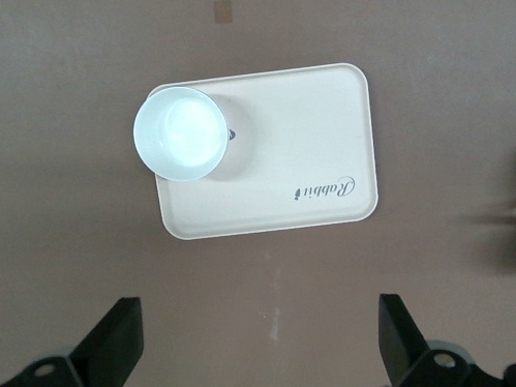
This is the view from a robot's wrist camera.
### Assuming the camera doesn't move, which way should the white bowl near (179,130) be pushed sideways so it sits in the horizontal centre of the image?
Right.

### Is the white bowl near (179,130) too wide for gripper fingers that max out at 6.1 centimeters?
Yes.

